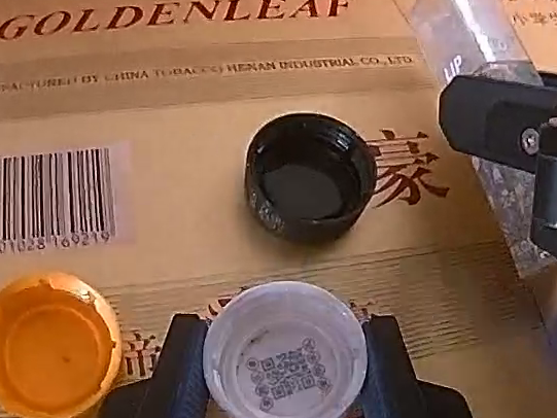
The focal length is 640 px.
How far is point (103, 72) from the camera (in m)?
0.171
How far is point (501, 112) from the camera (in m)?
0.131
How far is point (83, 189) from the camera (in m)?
0.145
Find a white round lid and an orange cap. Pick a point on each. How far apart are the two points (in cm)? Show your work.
White round lid: pixel (286, 357), depth: about 12.3 cm
Orange cap: pixel (45, 339), depth: about 11.7 cm
Gap across the image: about 4.8 cm
Depth gap = 12.3 - 11.7 = 0.6 cm
Distance = sqrt(gap across the image^2 + depth gap^2) = sqrt(4.8^2 + 0.6^2) = 4.8 cm
